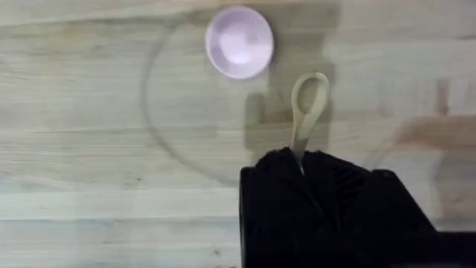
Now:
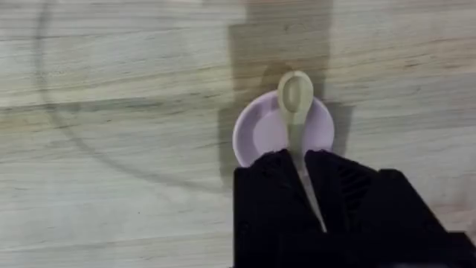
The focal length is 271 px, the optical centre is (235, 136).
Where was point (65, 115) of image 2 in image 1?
[107, 28]
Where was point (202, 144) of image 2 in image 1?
[190, 51]
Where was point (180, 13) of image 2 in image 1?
out of view
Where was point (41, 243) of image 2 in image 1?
[81, 125]
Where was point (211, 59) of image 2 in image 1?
out of view
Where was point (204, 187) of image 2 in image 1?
[191, 85]
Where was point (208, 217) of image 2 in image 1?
[193, 111]
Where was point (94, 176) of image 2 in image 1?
[120, 73]
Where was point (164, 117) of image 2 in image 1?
[166, 31]
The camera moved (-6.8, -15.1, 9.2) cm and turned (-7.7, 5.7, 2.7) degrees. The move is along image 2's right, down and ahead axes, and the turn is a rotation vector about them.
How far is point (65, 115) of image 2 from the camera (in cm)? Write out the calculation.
Match in image 1: (107, 28)
Lens distortion: small
Corrected for the turn = (107, 28) rotated by (7.7, -5.7, -2.7) degrees = (55, -17)
Shift in y = -17 - 115 = -132 px
Pixels from centre = -17 - 136 = -153 px
Depth = (focal length × move down - pixels from centre × move ahead) / shift = (271 × (-15.1) - (-153) × 9.2) / (-132) = (-4092.1 - (-1407.6)) / (-132) = -2684.5 / (-132) = 20.3 cm
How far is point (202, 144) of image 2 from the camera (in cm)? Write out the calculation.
Match in image 1: (190, 51)
Lens distortion: small
Corrected for the turn = (190, 51) rotated by (7.7, -5.7, -2.7) degrees = (153, 9)
Shift in y = 9 - 144 = -135 px
Pixels from centre = 9 - 136 = -127 px
Depth = (focal length × move down - pixels from centre × move ahead) / shift = (271 × (-15.1) - (-127) × 9.2) / (-135) = (-4092.1 - (-1168.4)) / (-135) = -2923.7 / (-135) = 21.7 cm
